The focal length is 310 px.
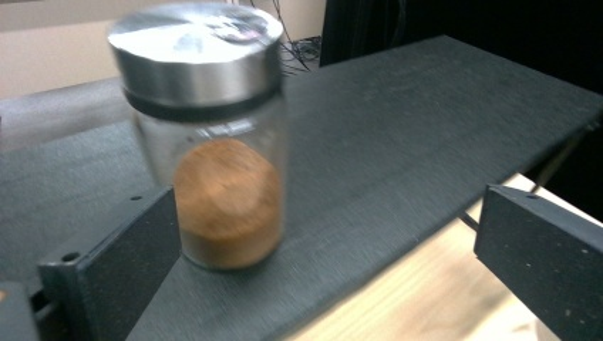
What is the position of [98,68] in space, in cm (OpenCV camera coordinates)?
(-86.9, -43.8, 131.3)

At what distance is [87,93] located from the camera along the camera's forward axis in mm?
1857

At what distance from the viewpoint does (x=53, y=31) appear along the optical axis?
1171mm

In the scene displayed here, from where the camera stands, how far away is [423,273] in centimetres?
40.5

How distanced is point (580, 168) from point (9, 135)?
2243 millimetres

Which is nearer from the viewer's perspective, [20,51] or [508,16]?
[508,16]

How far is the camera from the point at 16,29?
3.687 feet

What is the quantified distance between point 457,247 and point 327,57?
38.61 inches

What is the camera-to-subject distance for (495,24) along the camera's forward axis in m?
0.84

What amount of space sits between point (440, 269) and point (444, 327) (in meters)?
0.08

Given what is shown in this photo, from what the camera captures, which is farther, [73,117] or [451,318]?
[73,117]

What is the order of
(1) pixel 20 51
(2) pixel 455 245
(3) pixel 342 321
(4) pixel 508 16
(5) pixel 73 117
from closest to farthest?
1. (3) pixel 342 321
2. (2) pixel 455 245
3. (4) pixel 508 16
4. (1) pixel 20 51
5. (5) pixel 73 117

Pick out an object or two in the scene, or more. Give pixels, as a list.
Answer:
- black shelf (397, 142)

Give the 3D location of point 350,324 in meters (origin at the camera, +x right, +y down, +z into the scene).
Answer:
(0.056, 0.176, 0.351)

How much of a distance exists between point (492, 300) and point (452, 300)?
0.05 metres

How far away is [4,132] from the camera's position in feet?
5.02

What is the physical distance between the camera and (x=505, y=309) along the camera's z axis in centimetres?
37.6

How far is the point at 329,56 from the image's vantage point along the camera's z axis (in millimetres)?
1228
